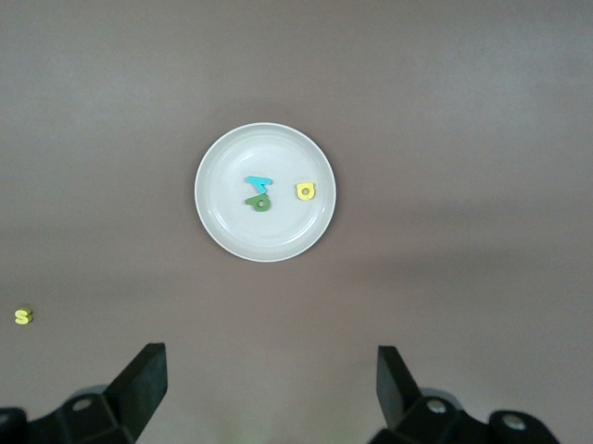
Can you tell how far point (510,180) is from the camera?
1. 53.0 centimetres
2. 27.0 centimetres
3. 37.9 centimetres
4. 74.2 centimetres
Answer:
1.
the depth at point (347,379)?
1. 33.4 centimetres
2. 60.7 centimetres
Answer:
2.
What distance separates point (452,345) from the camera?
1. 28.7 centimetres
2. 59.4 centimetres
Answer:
2.
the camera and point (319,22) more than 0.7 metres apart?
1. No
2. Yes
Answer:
1.
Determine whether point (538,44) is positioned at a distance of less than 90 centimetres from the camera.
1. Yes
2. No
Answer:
1.
